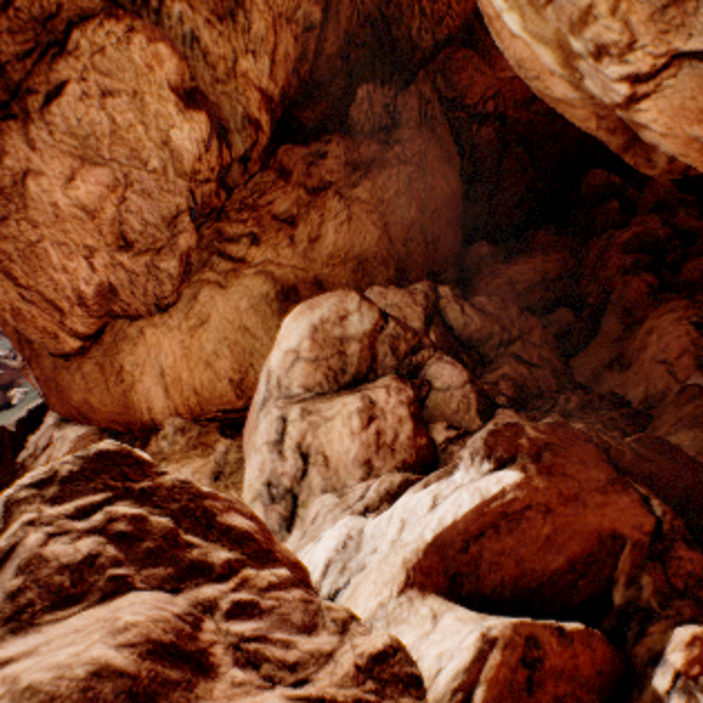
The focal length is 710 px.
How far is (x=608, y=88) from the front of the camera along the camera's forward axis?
14.7 metres

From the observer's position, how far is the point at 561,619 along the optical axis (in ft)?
44.6

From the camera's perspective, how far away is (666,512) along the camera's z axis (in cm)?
1385

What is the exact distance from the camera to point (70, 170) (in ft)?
92.0

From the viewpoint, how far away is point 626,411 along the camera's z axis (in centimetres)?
2654

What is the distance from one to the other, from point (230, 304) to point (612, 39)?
72.8 ft

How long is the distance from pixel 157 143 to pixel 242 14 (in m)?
5.79

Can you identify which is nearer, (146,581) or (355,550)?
(146,581)

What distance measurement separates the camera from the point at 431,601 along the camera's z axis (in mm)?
13119

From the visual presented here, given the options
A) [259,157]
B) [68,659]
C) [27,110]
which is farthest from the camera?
[259,157]

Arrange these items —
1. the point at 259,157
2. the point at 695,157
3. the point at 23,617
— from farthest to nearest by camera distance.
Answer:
the point at 259,157 → the point at 695,157 → the point at 23,617

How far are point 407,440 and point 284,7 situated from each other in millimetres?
17147

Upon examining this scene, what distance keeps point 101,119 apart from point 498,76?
18.7 metres

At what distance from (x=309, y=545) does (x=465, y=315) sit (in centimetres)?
1575

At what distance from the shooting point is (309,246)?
112ft

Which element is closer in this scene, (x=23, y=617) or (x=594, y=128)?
(x=23, y=617)

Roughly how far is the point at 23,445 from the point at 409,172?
27.1 meters

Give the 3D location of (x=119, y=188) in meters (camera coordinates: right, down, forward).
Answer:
(-8.99, -6.21, 28.89)

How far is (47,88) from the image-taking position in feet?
87.9

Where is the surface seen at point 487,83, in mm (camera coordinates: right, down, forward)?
(6686, -12809, 35574)

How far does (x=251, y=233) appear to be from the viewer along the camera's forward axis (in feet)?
111

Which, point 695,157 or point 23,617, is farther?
point 695,157

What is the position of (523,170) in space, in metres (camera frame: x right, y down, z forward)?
(9.09, -9.31, 38.01)
